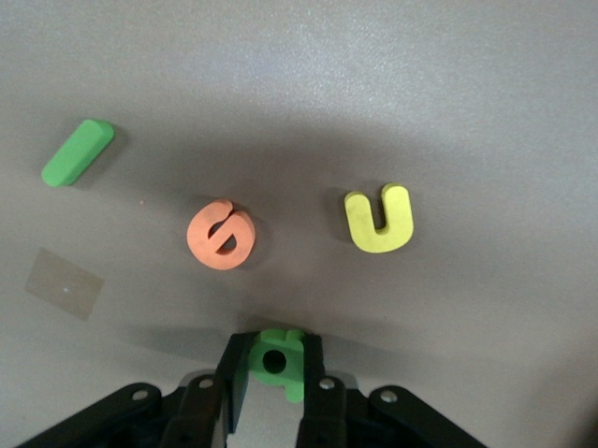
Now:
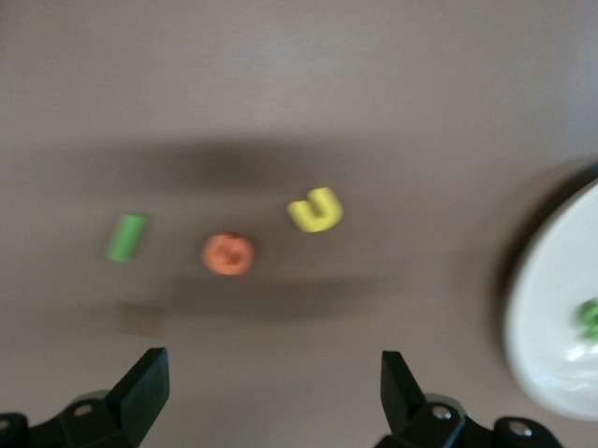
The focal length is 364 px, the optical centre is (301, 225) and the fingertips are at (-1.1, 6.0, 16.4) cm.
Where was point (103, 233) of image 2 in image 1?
[50, 138]
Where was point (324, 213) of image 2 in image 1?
[387, 228]
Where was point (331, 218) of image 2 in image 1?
[395, 239]
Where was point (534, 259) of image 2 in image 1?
out of view
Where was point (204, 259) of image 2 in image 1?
[181, 228]
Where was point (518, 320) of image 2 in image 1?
out of view
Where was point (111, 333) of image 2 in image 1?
[15, 287]
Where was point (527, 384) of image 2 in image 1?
out of view
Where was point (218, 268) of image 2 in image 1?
[195, 250]
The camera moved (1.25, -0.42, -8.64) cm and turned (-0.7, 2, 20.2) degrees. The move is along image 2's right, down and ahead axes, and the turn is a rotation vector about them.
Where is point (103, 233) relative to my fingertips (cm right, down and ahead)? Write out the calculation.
Same point in image 1: (50, 138)
Lens distortion: small
Without the rotation = (50, 138) rotated by (0.7, -2, -20.2) degrees = (15, 228)
Shift in x = 15 − 103 = -88 px
Pixels from centre = 15 − 301 = -286 px
Depth = (focal length × move right − pixels from centre × move ahead) ÷ shift = (364 × 1.25 − (-286) × (-8.64)) ÷ (-88) = (455 − 2471.04) ÷ (-88) = -2016.04 ÷ (-88) = 22.9 cm
Right of the camera ≈ -12.6 cm
Down from the camera ≈ 0.5 cm
Offset = (right, down, depth) − fingertips = (-12.6, 0.5, 22.9) − (-1.1, 6.0, 16.4) = (-11.5, -5.5, 6.5) cm
If I closed now, would that point be between the fingertips? no
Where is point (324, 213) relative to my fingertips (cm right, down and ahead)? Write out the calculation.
Same point in image 1: (387, 228)
Lens distortion: small
Without the rotation = (387, 228) rotated by (0.7, -2, -20.2) degrees = (369, 196)
Shift in x = 369 − 324 = 45 px
Pixels from centre = 369 − 301 = 68 px
Depth = (focal length × move right − pixels from centre × move ahead) ÷ shift = (364 × 1.25 − 68 × (-8.64)) ÷ 45 = (455 − (-587.52)) ÷ 45 = 1042.52 ÷ 45 = 23.2 cm
Right of the camera = (x − centre x) × depth ÷ focal length = (324 − 301) × 23.2 ÷ 364 = 1.5 cm
Down from the camera = (y − centre y) × depth ÷ focal length = (213 − 225) × 23.2 ÷ 364 = -0.8 cm
Offset = (right, down, depth) − fingertips = (1.5, -0.8, 23.2) − (-1.1, 6.0, 16.4) = (2.6, -6.8, 6.8) cm
If I closed now, would that point be between the fingertips? no
